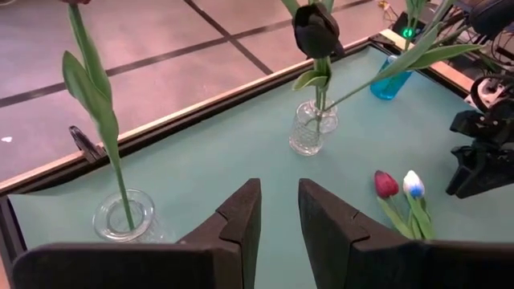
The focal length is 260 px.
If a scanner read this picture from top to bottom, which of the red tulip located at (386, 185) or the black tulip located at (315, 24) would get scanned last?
The red tulip

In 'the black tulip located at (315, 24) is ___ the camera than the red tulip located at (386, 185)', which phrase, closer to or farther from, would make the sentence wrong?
Farther from

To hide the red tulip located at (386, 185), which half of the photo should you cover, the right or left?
Right

